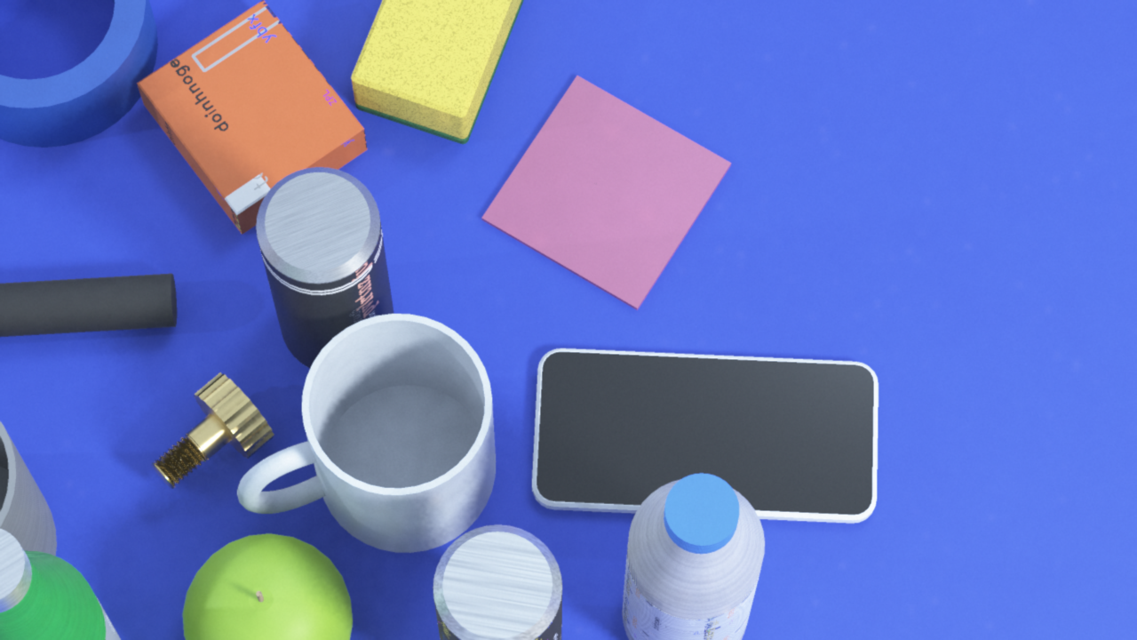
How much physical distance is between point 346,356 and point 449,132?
151 millimetres

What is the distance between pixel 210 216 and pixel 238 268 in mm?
30

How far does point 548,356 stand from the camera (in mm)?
1444

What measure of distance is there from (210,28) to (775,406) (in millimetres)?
330

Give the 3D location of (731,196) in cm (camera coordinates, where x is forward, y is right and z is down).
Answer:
(147.9, 7.7, -5.9)

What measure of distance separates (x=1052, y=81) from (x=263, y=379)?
403mm

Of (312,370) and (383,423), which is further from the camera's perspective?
(383,423)

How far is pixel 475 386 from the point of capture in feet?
4.535

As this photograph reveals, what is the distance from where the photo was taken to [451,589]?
4.195 ft

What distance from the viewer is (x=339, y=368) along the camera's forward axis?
1.383m

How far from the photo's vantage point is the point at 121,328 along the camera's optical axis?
4.730ft

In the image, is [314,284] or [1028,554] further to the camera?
[1028,554]

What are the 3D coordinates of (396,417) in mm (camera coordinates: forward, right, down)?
(1438, -79, 45)

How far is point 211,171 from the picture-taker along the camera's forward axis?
4.766 feet

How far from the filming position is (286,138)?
4.784 ft

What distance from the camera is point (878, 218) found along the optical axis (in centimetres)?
147.6
